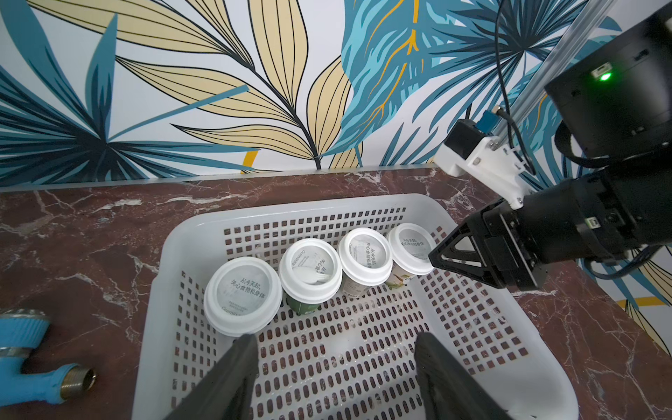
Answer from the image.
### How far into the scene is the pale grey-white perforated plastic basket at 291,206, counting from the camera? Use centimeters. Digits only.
28.4

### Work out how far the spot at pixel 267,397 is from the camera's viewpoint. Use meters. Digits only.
0.243

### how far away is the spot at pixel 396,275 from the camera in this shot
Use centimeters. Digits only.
33.9

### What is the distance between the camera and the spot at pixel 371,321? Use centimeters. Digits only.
31.9

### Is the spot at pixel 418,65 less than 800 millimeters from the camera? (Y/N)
Y

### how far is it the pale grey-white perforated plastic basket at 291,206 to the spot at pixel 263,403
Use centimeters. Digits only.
19.4

